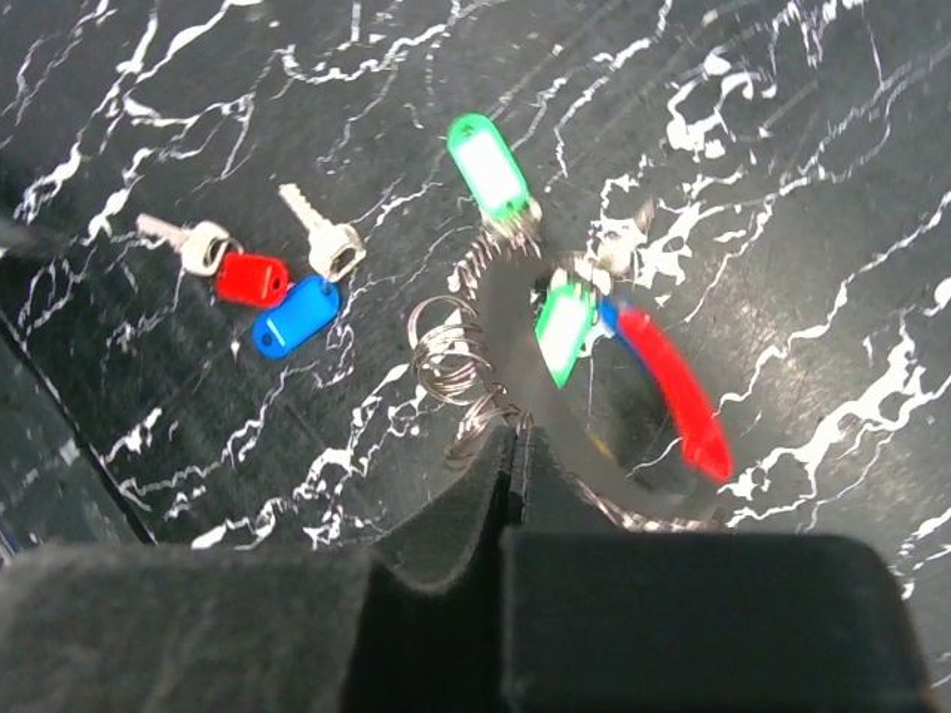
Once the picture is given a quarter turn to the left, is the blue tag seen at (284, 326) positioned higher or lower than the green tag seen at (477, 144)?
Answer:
lower
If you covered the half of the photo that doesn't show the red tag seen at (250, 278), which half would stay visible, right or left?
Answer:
left
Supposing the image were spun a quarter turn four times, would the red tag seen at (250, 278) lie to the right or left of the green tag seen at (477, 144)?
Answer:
left
